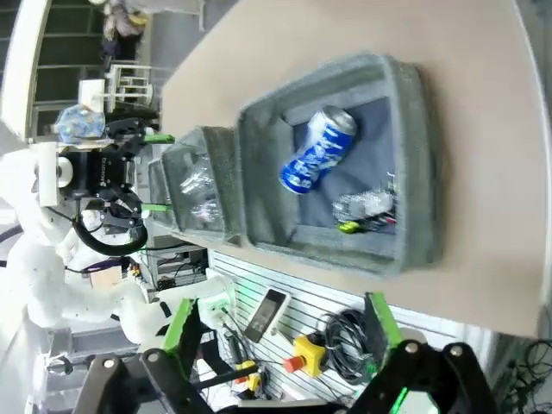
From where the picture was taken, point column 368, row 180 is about 14.9 inches away.
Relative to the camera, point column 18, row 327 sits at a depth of 117.5 inches.
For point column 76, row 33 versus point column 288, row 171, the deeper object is point column 76, row 33.
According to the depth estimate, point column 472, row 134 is 10.3 inches from the camera.
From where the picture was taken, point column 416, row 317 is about 18.9 inches away.
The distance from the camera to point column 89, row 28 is 172.8 inches.
